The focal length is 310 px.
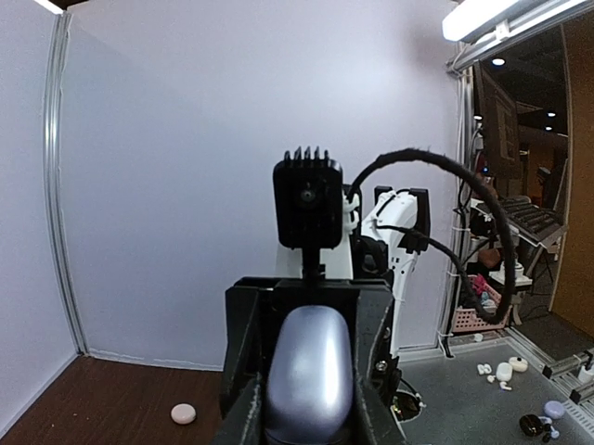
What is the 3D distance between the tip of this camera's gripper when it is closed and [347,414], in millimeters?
20

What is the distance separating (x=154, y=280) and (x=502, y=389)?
85.8 cm

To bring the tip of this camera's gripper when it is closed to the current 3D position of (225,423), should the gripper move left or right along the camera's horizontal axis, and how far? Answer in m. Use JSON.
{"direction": "left", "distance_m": 0.021}

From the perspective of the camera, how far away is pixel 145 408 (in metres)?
0.521

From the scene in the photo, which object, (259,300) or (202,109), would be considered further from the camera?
(202,109)

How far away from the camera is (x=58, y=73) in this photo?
22.07 inches

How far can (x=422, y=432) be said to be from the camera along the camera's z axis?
47.2 centimetres

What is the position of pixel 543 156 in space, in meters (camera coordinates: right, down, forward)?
(3.360, -1.076, 3.443)

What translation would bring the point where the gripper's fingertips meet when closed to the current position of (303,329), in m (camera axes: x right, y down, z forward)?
(-0.002, -0.021, 0.008)

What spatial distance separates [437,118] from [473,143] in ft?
0.341

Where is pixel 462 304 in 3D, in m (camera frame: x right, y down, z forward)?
(0.497, 0.228, 0.886)

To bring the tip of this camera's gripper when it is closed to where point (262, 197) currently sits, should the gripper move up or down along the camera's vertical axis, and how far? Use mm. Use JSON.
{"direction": "up", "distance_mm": 130}

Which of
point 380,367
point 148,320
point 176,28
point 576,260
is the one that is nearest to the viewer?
point 380,367

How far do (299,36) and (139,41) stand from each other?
1.258ft

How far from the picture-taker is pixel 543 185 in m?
2.695

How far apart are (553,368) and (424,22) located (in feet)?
2.976

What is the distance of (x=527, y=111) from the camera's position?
338.4cm

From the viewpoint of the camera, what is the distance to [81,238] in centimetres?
66.2

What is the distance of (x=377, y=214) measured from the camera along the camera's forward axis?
0.442 meters

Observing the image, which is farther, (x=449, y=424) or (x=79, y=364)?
(x=79, y=364)

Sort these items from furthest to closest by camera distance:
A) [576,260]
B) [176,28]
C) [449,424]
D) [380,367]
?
1. [576,260]
2. [176,28]
3. [449,424]
4. [380,367]

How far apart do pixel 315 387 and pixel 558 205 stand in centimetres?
360.1

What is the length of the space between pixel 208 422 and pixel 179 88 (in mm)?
704

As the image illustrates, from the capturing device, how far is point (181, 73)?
1.986 ft

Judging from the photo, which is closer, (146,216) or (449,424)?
(449,424)

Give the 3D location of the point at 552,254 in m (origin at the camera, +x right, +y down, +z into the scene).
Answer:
(3.334, 0.297, 3.301)

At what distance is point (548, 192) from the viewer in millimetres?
2654
